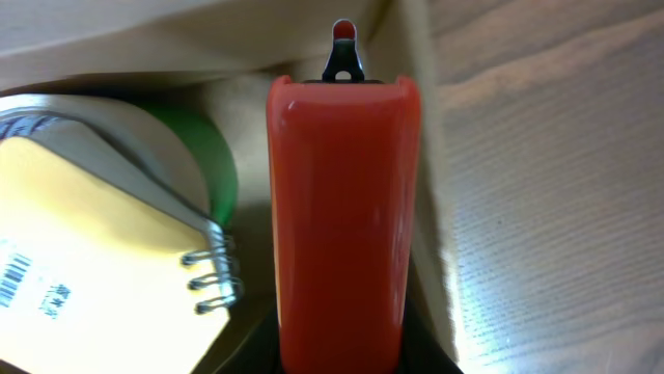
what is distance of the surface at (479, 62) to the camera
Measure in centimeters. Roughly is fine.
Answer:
17 cm
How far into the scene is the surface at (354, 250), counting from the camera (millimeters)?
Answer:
60 mm
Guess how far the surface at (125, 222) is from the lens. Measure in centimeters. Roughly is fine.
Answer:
10 cm
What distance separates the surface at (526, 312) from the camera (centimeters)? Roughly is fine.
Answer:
21 cm
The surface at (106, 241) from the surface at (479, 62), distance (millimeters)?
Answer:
181 mm
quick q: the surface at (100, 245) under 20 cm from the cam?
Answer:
Yes
